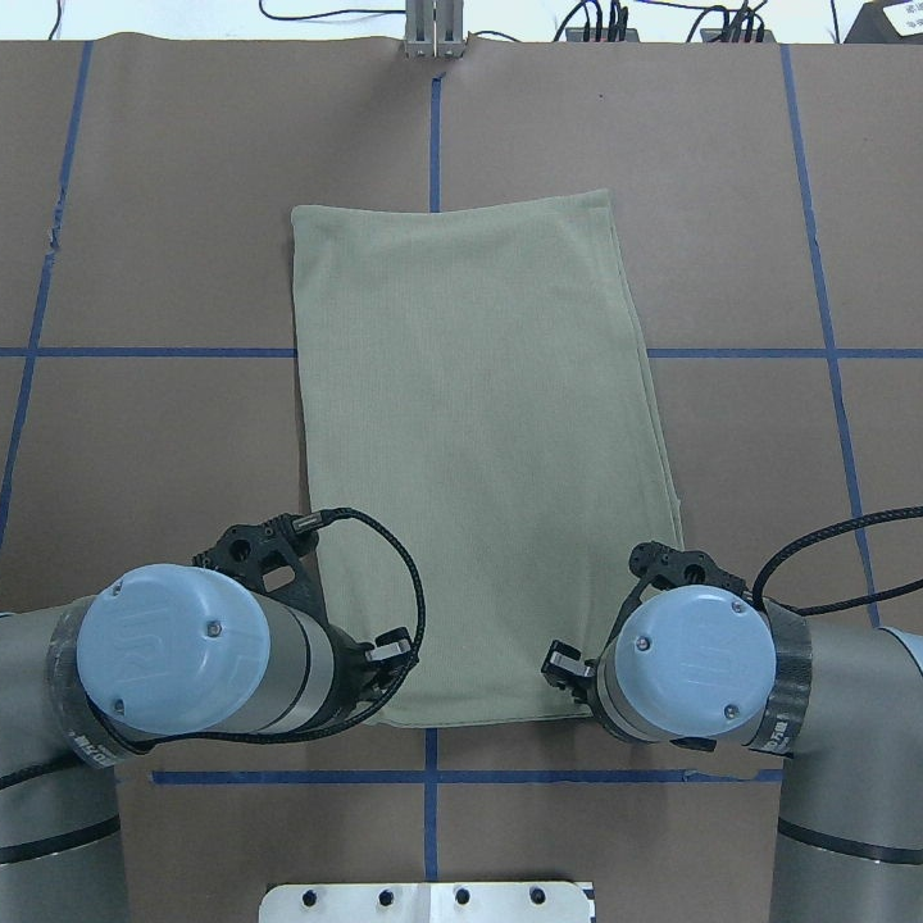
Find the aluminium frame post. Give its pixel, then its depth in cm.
(433, 28), 99.1 cm
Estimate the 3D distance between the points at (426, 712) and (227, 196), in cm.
58.2
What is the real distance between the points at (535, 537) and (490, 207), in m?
0.364
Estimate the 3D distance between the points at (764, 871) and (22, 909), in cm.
56.8
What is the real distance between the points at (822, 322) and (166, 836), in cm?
78.1
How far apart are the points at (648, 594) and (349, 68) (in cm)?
67.7
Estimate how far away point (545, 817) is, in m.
0.748
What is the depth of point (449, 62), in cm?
102.4
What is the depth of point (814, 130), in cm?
100.0
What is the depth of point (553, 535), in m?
0.827
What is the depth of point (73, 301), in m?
0.918
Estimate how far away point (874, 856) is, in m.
0.455
